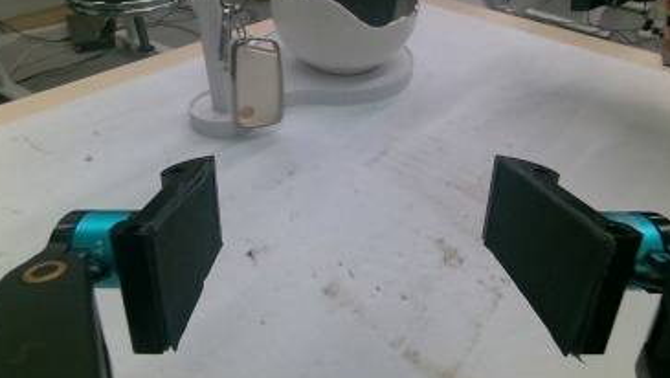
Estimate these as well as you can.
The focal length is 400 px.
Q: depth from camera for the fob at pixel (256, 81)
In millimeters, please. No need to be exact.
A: 285 mm.
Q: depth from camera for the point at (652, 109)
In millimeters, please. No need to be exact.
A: 392 mm.
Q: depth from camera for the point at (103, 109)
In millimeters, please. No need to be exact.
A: 336 mm.
